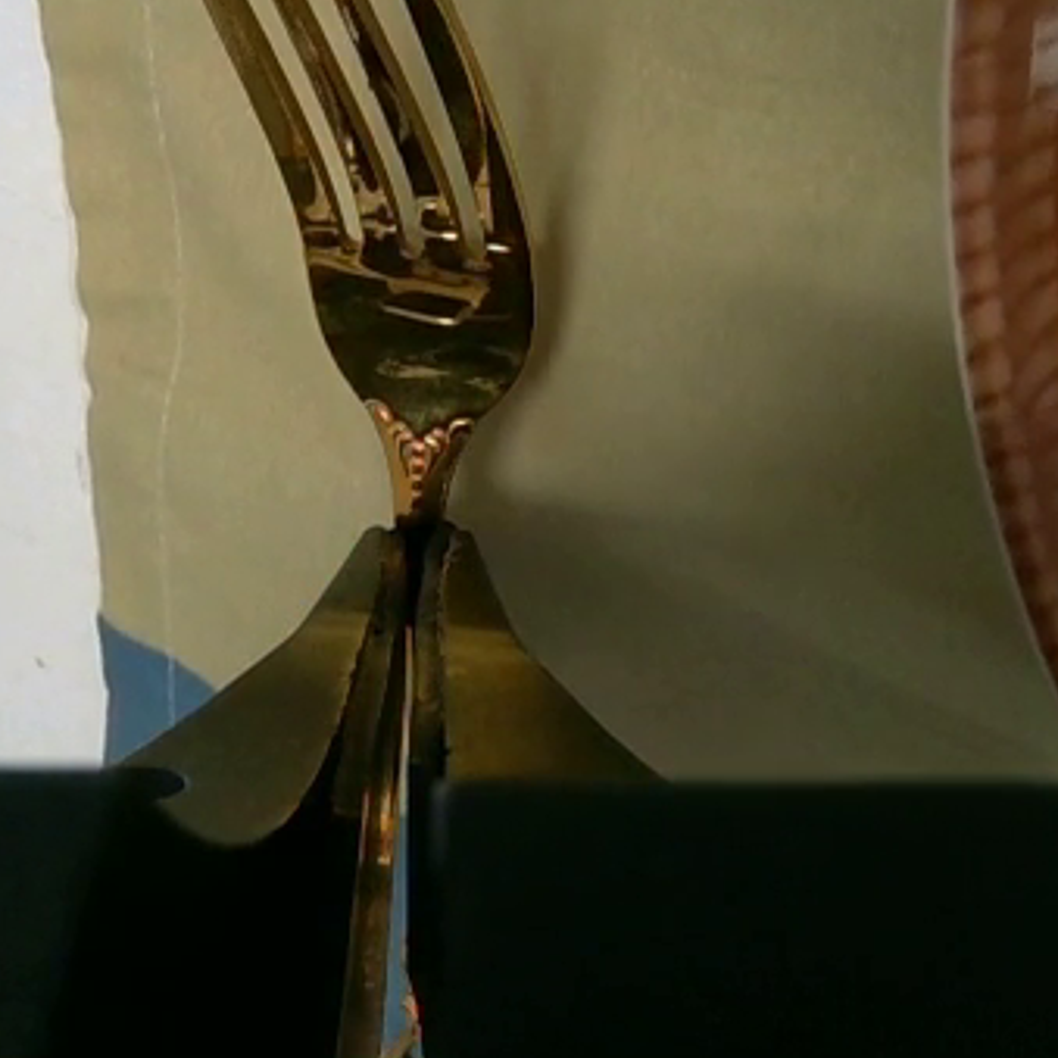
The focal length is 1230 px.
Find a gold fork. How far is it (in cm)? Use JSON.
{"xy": [422, 288], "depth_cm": 13.0}
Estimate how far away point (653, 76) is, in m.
0.121
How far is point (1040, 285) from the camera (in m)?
0.081
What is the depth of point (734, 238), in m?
0.122
